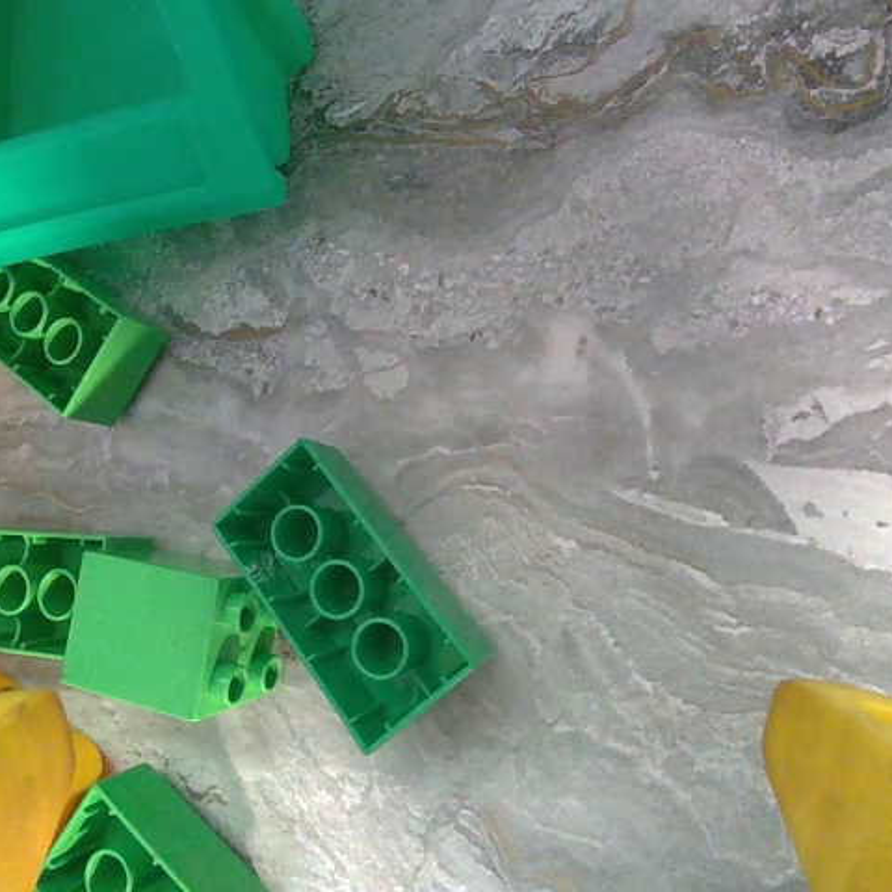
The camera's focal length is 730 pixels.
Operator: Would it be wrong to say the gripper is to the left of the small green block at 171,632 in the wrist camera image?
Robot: Yes.
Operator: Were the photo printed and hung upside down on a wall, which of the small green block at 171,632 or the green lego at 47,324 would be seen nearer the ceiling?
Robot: The small green block.
